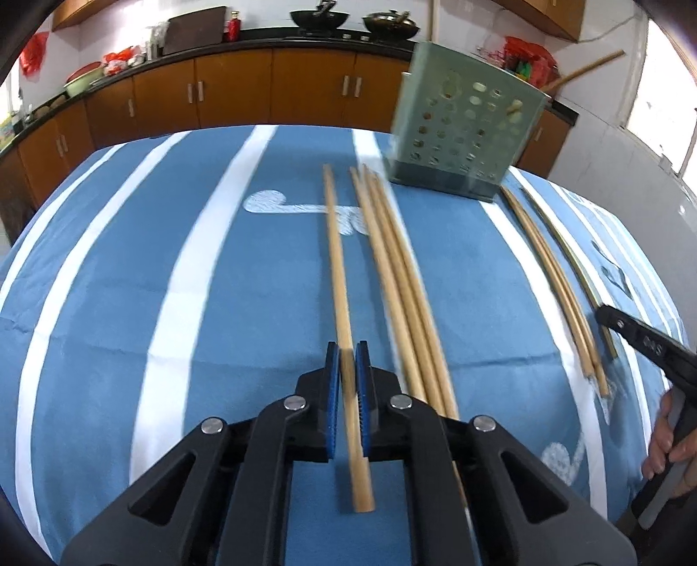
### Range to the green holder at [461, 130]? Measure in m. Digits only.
0.199

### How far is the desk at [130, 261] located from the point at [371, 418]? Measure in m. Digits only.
0.186

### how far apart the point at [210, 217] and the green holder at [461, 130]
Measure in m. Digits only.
0.226

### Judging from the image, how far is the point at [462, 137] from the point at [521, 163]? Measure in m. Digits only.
1.746

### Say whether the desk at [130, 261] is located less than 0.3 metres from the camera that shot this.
yes

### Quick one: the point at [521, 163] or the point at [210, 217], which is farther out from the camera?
point at [521, 163]

